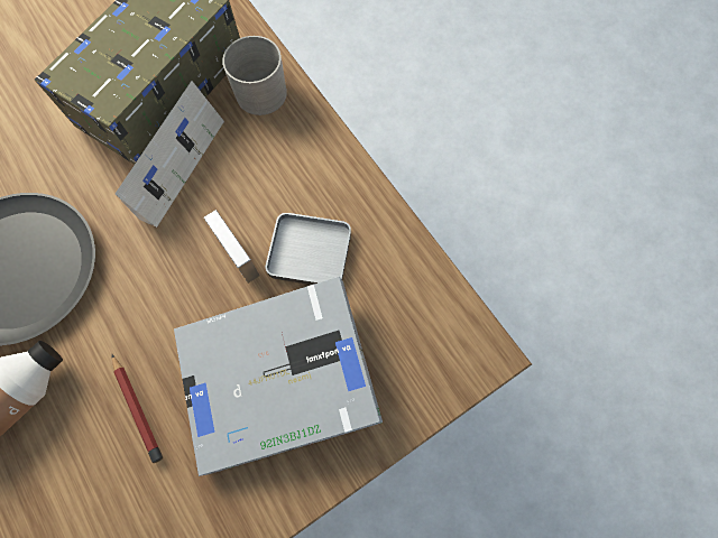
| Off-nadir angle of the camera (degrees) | 19 degrees |
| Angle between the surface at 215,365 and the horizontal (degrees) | 9 degrees |
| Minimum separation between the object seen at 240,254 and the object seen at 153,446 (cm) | 15.2 centimetres |
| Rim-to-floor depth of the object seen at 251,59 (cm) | 5.7 centimetres |
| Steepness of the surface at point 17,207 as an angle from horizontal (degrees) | 25 degrees |
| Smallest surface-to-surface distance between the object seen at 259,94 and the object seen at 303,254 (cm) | 14.1 centimetres |
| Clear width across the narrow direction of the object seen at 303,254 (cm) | 7.2 centimetres |
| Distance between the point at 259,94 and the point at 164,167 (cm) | 13.7 centimetres |
